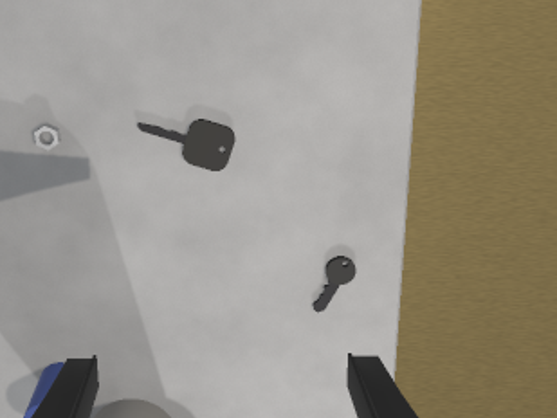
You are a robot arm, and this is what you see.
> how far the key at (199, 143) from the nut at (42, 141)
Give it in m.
Roughly 0.091 m
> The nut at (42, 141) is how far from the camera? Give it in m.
Roughly 0.352 m
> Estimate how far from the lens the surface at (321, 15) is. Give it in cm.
Roughly 34.6 cm
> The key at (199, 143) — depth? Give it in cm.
Roughly 36.3 cm
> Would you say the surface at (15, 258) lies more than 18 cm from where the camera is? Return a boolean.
True
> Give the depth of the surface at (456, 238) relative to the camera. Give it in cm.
Roughly 110.4 cm
